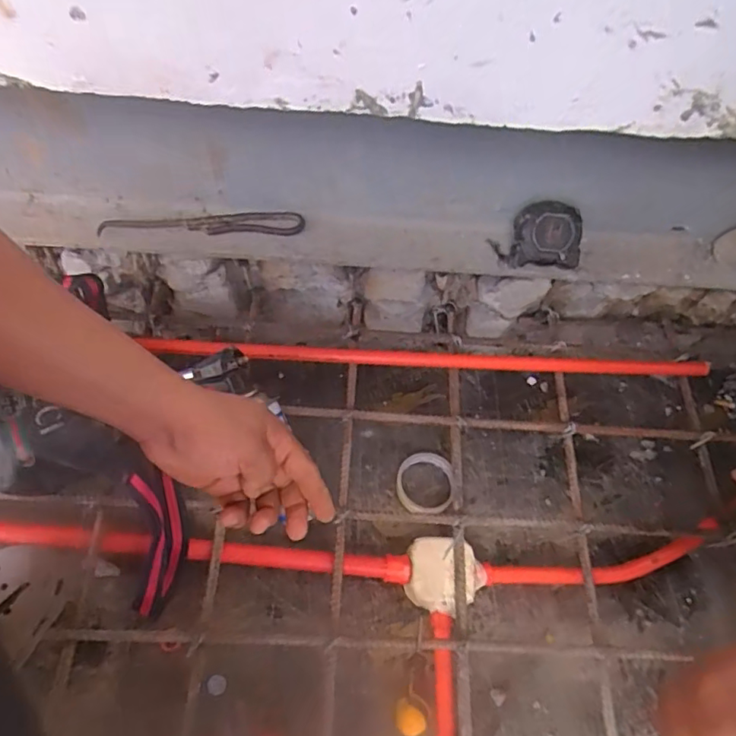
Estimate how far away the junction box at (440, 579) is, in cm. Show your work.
Edge pixels: (404, 585), (485, 585)
True size ≈ 10.6 cm
Size in the image = 485 - 404 = 81 px
Focal length ≈ 550 px
Distance = focal length × true size / size in the image = 550 × 10.6 / 81 = 72.0 cm
